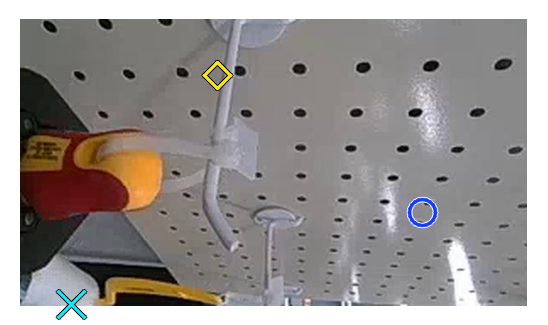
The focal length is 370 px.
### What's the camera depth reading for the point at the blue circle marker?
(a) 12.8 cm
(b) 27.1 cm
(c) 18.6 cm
(b)

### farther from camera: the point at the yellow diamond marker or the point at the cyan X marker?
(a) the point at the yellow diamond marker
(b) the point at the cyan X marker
(b)

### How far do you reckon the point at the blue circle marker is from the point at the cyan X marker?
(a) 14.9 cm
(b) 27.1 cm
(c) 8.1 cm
(b)

